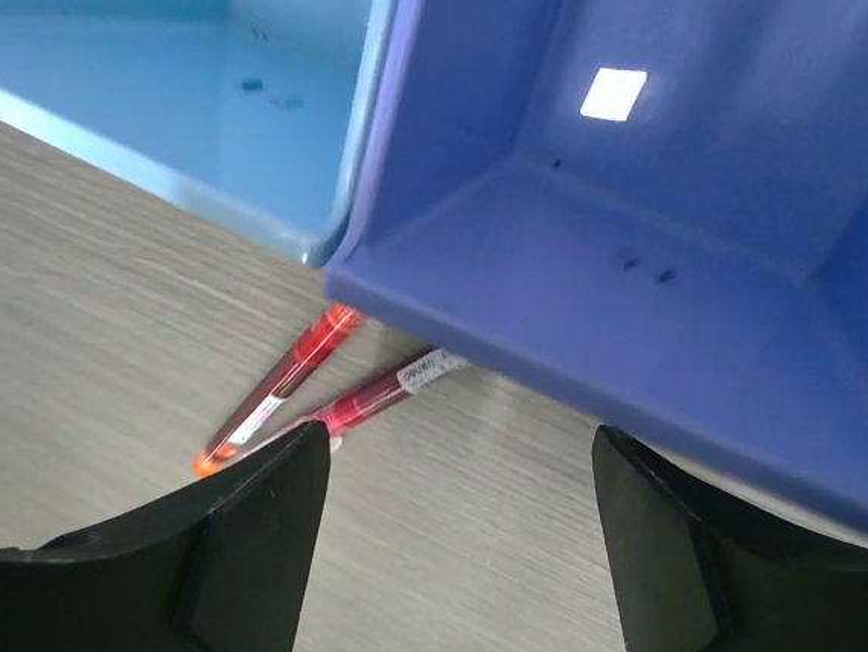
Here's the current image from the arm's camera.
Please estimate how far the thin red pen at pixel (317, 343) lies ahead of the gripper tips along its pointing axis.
Estimated 2.9 cm.
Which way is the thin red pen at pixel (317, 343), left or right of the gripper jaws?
Left.
